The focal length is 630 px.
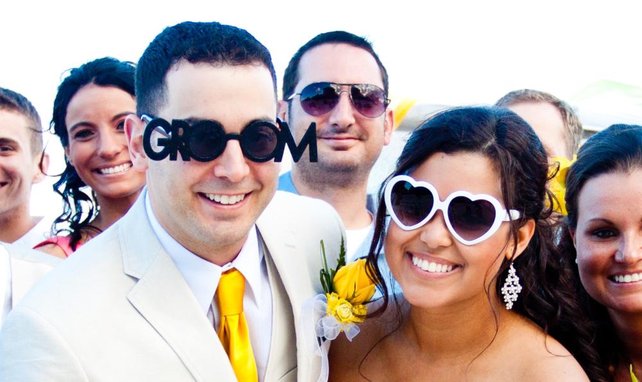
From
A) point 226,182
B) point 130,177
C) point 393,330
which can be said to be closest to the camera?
point 226,182

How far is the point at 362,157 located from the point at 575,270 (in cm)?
174

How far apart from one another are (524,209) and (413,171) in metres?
0.50

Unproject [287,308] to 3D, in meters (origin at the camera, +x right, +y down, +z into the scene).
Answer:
(-0.15, 0.53, 2.80)

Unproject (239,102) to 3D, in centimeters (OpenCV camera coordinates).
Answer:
(-32, -35, 245)

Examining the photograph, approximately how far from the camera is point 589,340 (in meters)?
2.92

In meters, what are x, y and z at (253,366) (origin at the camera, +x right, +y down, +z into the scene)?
(-0.27, 0.71, 2.54)

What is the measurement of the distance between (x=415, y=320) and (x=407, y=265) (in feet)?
1.37

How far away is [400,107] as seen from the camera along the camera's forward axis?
696 cm

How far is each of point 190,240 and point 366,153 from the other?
2.20 metres

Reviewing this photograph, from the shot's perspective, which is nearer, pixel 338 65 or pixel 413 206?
pixel 413 206

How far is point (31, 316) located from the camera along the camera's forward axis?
218 cm

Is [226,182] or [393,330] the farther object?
[393,330]

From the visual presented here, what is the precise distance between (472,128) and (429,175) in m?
0.29

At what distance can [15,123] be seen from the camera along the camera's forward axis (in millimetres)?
4230

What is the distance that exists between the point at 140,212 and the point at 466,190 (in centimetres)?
136

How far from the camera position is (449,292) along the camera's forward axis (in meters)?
2.69

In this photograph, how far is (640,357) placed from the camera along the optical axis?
3.04 meters

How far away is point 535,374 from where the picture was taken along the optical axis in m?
2.62

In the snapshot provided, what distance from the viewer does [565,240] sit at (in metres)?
3.38

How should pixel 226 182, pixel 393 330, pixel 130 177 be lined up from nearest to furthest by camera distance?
1. pixel 226 182
2. pixel 393 330
3. pixel 130 177

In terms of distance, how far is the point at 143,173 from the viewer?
4.09m

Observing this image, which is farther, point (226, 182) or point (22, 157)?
point (22, 157)
